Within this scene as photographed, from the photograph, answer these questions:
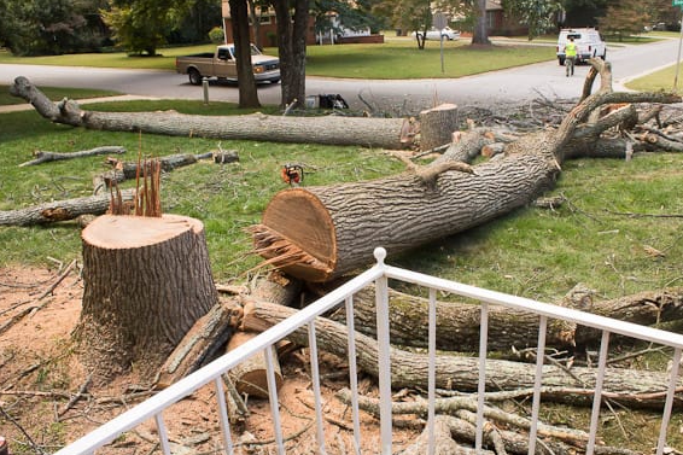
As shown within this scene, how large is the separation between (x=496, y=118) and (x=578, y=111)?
3.64 meters

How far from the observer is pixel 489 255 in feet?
19.8

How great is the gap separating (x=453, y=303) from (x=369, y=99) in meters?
13.5

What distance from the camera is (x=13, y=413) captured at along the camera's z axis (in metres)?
3.61

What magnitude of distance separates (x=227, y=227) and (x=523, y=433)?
4.36m

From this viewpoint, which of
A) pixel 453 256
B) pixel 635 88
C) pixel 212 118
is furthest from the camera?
pixel 635 88

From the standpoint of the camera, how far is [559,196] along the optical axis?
757 cm

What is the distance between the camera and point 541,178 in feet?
24.8

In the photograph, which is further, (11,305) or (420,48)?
(420,48)

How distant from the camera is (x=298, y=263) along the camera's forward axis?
4.77 metres

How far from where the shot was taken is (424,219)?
5.75 metres

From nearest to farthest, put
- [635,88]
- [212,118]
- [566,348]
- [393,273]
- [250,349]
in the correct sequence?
[250,349] < [393,273] < [566,348] < [212,118] < [635,88]

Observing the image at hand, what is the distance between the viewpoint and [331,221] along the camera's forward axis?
471 cm

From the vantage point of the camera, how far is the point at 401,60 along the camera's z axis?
30046 millimetres

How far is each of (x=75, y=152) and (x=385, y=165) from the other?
5.77m

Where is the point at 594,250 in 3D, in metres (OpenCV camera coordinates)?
(2.63, 0.24, 5.99)

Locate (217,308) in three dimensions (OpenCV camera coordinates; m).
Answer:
(-0.87, 0.57, 4.09)

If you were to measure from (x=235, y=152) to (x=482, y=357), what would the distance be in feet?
27.8

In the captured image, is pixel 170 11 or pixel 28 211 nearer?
pixel 28 211

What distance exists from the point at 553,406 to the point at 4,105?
1913 centimetres

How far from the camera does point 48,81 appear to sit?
83.1ft

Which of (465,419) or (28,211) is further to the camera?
(28,211)

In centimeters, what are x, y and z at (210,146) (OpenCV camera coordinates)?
(-253, -156, 1122)
